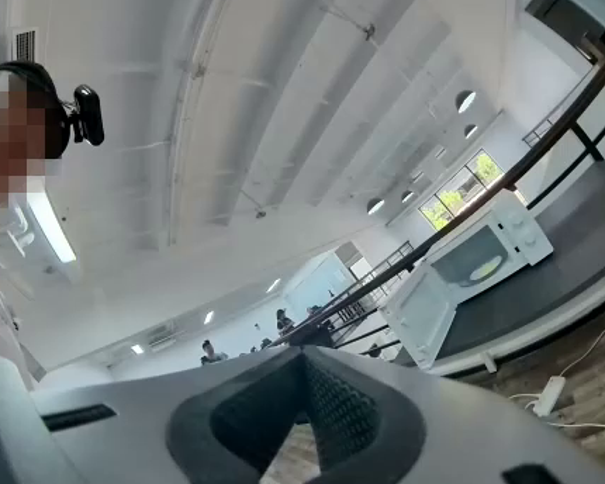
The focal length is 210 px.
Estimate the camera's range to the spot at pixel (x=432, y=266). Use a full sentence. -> The camera's distance to the spot at pixel (x=432, y=266) comes out to 0.84 m.
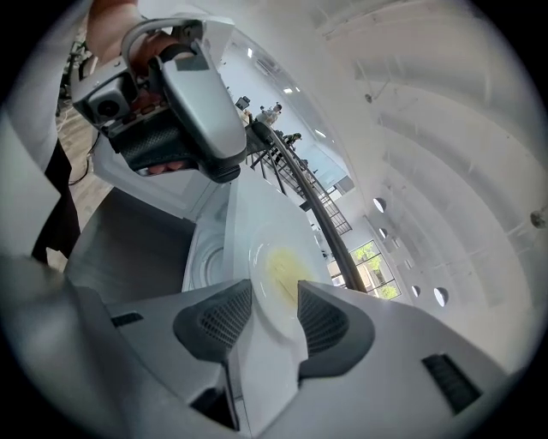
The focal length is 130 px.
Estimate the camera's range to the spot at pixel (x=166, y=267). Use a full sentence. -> The camera's distance to the spot at pixel (x=166, y=267) comes out to 0.26 m.
